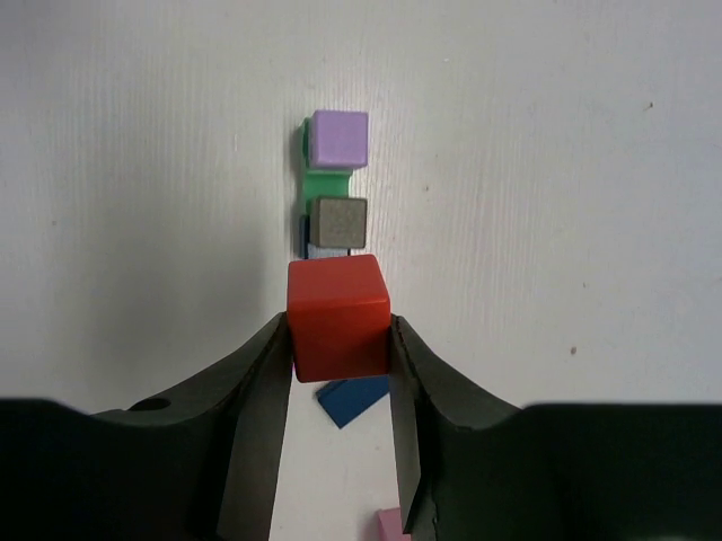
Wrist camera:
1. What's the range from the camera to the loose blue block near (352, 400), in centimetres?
31 cm
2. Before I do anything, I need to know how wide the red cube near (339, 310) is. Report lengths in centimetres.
3 cm
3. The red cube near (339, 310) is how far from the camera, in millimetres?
127 mm
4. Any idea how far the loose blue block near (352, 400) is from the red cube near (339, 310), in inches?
8 in
